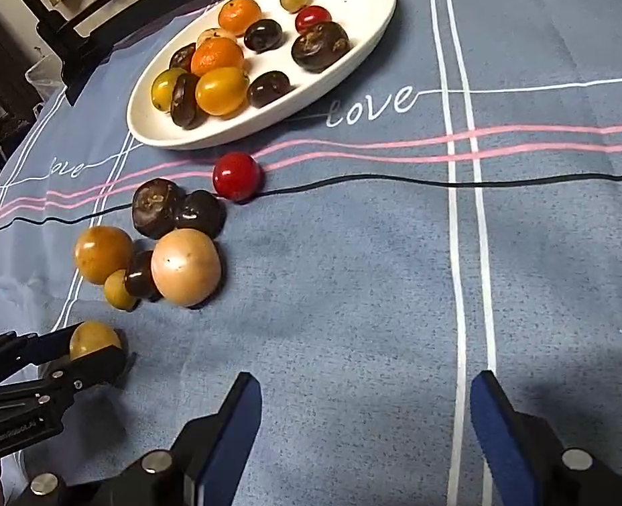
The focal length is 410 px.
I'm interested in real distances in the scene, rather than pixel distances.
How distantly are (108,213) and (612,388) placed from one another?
37.5 centimetres

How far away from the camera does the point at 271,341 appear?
204 millimetres

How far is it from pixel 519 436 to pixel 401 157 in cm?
17.5

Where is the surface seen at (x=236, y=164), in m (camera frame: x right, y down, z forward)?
(-0.047, -0.056, 0.252)

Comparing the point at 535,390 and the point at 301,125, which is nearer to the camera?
the point at 535,390

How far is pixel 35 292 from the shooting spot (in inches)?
12.80

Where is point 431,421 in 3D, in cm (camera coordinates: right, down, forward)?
(4.7, 6.8, 15.1)

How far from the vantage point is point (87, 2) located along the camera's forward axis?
1.11 meters

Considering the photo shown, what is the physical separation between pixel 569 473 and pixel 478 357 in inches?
3.81

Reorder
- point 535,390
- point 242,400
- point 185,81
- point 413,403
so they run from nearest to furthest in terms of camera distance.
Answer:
point 242,400 < point 535,390 < point 413,403 < point 185,81

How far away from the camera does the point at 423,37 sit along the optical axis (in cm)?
26.8

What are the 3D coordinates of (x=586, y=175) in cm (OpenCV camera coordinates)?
(13.2, -4.0, 16.5)

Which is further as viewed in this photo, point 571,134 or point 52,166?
point 52,166

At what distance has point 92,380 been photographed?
20.9 cm

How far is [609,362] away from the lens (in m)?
0.13

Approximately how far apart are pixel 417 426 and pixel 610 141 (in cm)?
17.2

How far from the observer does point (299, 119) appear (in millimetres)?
284

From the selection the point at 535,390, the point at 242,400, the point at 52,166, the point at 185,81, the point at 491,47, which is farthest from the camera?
the point at 52,166

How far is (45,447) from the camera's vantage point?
0.24 meters

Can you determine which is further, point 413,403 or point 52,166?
point 52,166

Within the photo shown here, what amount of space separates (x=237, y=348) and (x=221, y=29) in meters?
0.30

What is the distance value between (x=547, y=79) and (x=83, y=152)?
18.27 inches

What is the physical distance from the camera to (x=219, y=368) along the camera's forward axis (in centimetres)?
20.8
